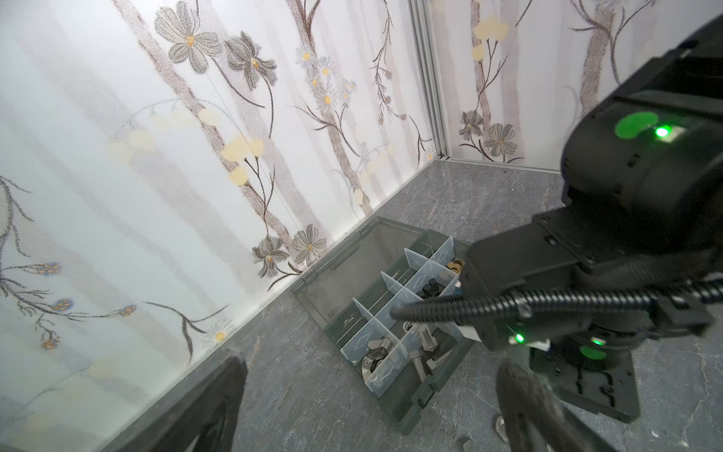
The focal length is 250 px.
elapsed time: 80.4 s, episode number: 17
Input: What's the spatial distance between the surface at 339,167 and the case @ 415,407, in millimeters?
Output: About 567 mm, straight-line.
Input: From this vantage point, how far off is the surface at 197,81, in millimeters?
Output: Estimated at 481 mm.
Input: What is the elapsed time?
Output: 80.4 s
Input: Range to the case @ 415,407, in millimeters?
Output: 324 mm from the camera.
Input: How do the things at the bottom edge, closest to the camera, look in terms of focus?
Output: Dark and blurry
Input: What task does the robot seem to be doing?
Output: It seems to be sorting small hardware parts into a compartment box.
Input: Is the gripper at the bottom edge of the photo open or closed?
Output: Open
